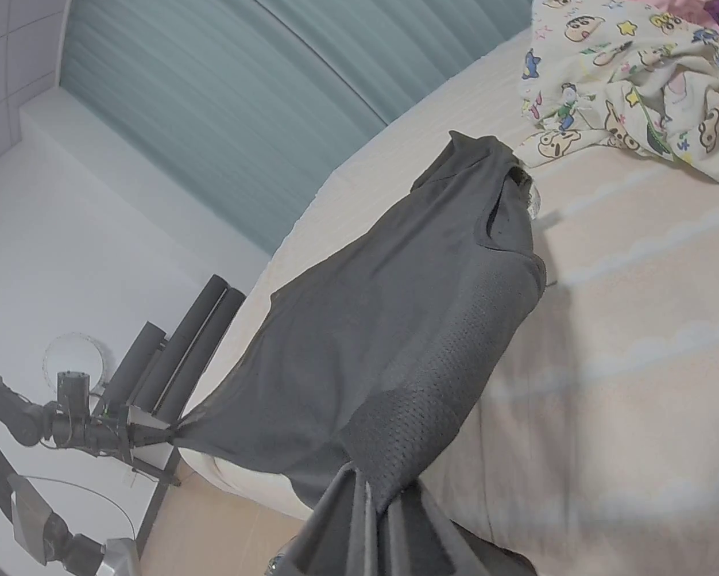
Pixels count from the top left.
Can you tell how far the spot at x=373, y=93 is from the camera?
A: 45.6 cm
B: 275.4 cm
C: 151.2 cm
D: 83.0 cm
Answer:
C
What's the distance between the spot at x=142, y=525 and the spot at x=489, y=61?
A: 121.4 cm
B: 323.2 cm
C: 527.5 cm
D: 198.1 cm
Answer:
B
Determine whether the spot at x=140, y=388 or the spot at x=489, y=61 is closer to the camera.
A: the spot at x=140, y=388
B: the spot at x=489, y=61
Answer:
B
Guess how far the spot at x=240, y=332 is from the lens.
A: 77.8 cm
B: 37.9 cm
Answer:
A
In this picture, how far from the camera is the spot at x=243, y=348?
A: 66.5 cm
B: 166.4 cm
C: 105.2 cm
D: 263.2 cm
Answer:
A
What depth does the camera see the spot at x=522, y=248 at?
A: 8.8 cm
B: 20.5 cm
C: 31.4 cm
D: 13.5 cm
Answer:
B
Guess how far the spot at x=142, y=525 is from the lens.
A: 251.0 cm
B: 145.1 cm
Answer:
B
